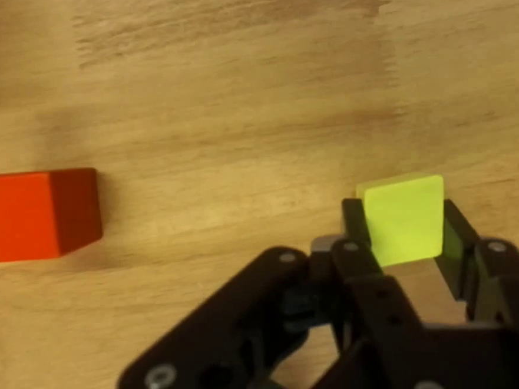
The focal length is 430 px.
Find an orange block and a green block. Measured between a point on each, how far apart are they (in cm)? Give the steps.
Orange block: pixel (37, 205), depth ≈ 15.8 cm
Green block: pixel (402, 198), depth ≈ 15.6 cm
Difference across the image ≈ 13.3 cm
Depth difference = 15.8 - 15.6 = 0.2 cm
Straight-line distance = sqrt(difference across the image^2 + depth difference^2) = sqrt(13.3^2 + 0.2^2) = 13.3 cm
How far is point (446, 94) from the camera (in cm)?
18.8
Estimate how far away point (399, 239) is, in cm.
15.8
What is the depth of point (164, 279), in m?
0.19
